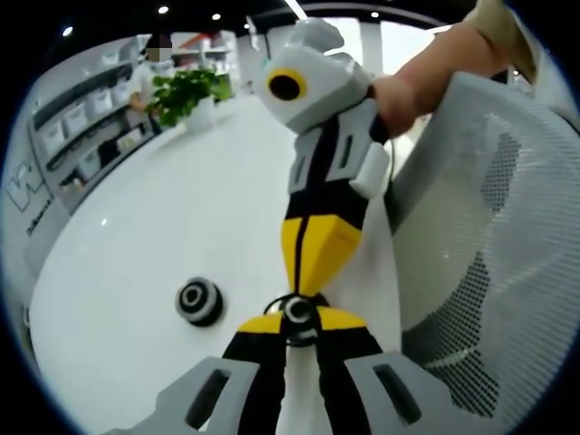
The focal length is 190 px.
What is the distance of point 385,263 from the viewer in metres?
0.16

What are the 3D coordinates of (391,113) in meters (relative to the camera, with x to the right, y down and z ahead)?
(0.081, -0.092, 0.130)

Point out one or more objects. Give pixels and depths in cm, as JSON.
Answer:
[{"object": "small metal wheel", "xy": [298, 309], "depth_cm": 12.8}]

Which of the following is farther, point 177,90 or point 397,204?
point 177,90

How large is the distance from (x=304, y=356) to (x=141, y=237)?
0.923ft

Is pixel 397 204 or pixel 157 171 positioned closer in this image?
pixel 397 204

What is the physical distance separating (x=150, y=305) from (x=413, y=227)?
0.32m

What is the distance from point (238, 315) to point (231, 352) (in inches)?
3.45

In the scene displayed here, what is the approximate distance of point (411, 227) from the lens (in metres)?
0.21

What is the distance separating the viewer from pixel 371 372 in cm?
4.6

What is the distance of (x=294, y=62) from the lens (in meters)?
0.09

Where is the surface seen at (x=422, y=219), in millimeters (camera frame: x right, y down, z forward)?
(148, -3, 191)

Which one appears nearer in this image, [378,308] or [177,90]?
[378,308]

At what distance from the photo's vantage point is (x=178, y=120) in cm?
57.3

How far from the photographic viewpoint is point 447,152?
0.14m

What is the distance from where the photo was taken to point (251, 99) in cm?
110.0

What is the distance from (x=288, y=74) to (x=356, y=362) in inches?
6.14

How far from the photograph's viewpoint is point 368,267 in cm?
16.1
